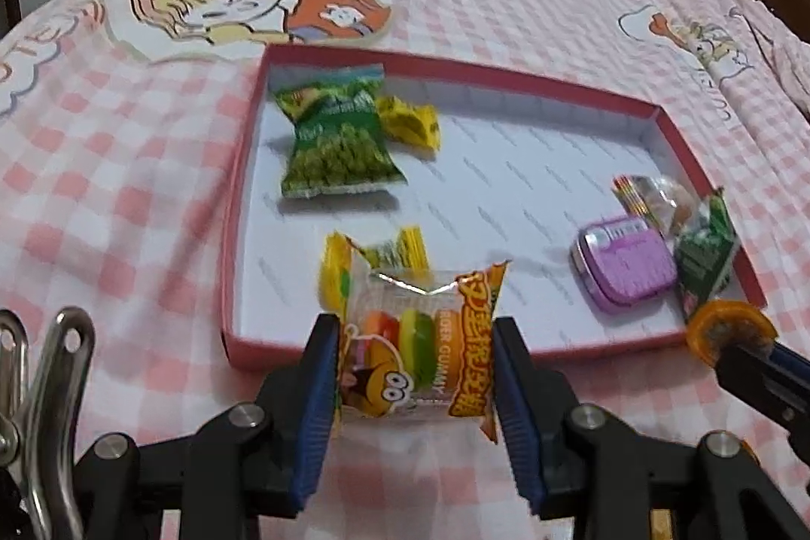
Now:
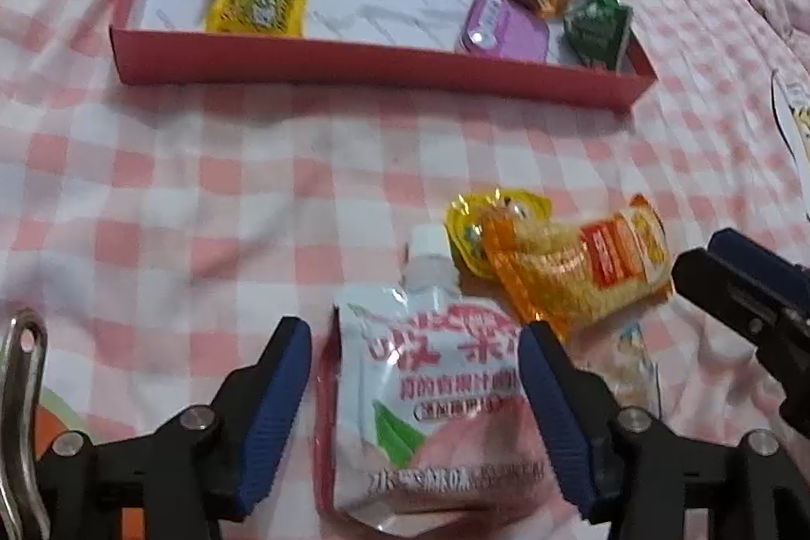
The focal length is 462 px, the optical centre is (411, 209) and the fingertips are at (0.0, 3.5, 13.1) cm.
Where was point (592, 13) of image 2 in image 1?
[701, 239]
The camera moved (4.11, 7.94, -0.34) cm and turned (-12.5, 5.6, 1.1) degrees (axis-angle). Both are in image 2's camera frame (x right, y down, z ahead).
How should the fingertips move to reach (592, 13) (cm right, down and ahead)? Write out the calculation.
In image 1: (701, 239)
Lens distortion: too large to triangulate
Depth ≈ 23.5 cm
Right of the camera ≈ 10.5 cm
Down from the camera ≈ -11.4 cm
From the fingertips = (right, down, depth) - fingertips = (10.5, -11.4, 23.5) - (0.0, 3.5, 13.1) = (10.5, -14.9, 10.4) cm
Between the fingers? no
